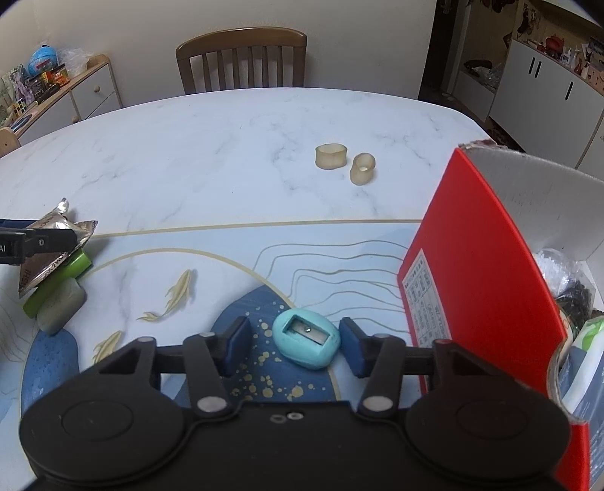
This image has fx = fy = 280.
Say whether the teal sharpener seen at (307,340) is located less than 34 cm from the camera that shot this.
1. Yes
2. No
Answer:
1
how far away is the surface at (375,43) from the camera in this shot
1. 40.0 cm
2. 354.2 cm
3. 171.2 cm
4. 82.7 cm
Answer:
4
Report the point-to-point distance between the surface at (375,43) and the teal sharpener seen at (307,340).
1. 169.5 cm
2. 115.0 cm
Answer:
2
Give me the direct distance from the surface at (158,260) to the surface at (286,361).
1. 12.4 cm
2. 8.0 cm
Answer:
1
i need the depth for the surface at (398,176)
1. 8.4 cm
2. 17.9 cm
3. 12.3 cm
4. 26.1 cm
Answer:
4
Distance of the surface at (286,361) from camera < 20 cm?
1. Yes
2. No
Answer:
1
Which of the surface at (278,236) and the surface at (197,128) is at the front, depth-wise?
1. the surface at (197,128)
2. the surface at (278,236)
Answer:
2
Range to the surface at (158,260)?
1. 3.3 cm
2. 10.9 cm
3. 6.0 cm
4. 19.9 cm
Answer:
4
